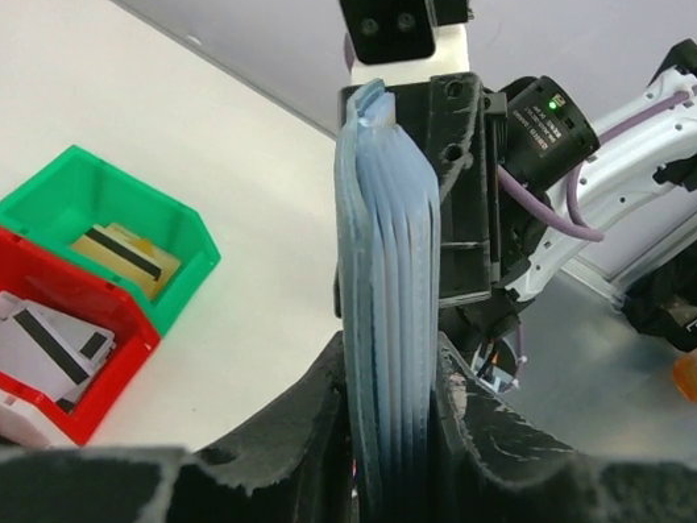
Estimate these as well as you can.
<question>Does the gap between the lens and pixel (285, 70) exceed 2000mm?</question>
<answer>no</answer>
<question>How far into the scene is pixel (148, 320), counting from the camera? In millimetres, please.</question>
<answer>546mm</answer>
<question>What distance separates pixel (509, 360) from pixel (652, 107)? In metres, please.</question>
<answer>0.40m</answer>
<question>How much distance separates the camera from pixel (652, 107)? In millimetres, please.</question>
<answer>428mm</answer>
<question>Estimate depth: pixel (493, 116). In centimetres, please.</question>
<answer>27cm</answer>
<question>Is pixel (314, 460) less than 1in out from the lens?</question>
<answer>no</answer>
